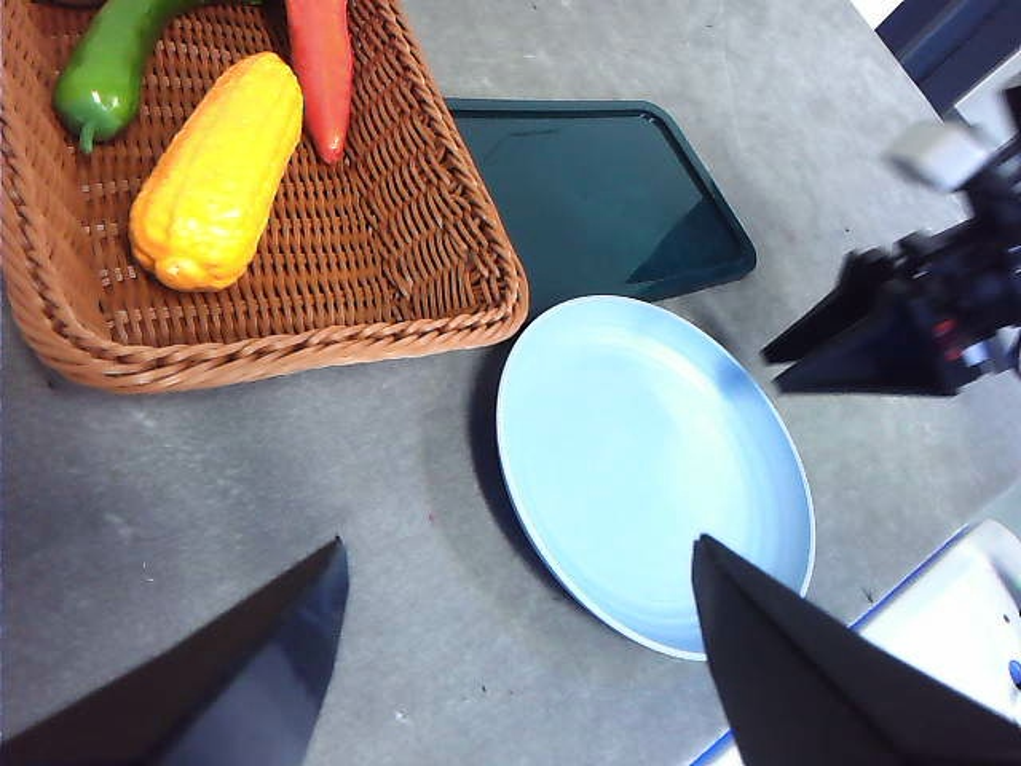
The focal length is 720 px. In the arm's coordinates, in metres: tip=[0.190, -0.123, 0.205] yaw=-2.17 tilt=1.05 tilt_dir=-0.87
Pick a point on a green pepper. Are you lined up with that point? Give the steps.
Green pepper: at (98, 94)
Going straight down, the gripper lands at: (304, 749)
Error right in the picture ≈ -0.137 m
Error up in the picture ≈ 0.226 m
Picture right, in the arm's axes = (cos(yaw), sin(yaw)) = (cos(-2.17), sin(-2.17)) = (-0.564, -0.826)
Picture up, in the arm's axes = (-sin(yaw), cos(yaw)) = (0.826, -0.564)
Move = error right * picture right + error up * picture up = -0.137 * (-0.564, -0.826) + 0.226 * (0.826, -0.564) = (0.264, -0.014) m
Target = tip + move = (0.190, -0.123) + (0.264, -0.014) = (0.454, -0.137) m
Distance to move = sqrt(0.264^2 + (-0.014)^2) = 0.264 m
Lined up (within 0.02 m)? 0.264 >= 0.02, so no
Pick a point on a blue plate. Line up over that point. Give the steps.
Blue plate: at (643, 442)
Going straight down, the gripper lands at: (304, 749)
Error right in the picture ≈ 0.159 m
Error up in the picture ≈ 0.166 m
Picture right, in the arm's axes = (cos(yaw), sin(yaw)) = (cos(-2.17), sin(-2.17)) = (-0.564, -0.826)
Picture up, in the arm's axes = (-sin(yaw), cos(yaw)) = (0.826, -0.564)
Move = error right * picture right + error up * picture up = 0.159 * (-0.564, -0.826) + 0.166 * (0.826, -0.564) = (0.047, -0.225) m
Target = tip + move = (0.190, -0.123) + (0.047, -0.225) = (0.237, -0.348) m
Distance to move = sqrt(0.047^2 + (-0.225)^2) = 0.230 m
Already lined up (within 0.02 m)? 0.230 >= 0.02, so no
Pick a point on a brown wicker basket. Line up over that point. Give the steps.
Brown wicker basket: at (385, 262)
Going straight down, the gripper lands at: (304, 749)
Error right in the picture ≈ -0.003 m
Error up in the picture ≈ 0.219 m
Picture right, in the arm's axes = (cos(yaw), sin(yaw)) = (cos(-2.17), sin(-2.17)) = (-0.564, -0.826)
Picture up, in the arm's axes = (-sin(yaw), cos(yaw)) = (0.826, -0.564)
Move = error right * picture right + error up * picture up = -0.003 * (-0.564, -0.826) + 0.219 * (0.826, -0.564) = (0.183, -0.121) m
Target = tip + move = (0.190, -0.123) + (0.183, -0.121) = (0.373, -0.244) m
Distance to move = sqrt(0.183^2 + (-0.121)^2) = 0.219 m
Already lined up (within 0.02 m)? 0.219 >= 0.02, so no
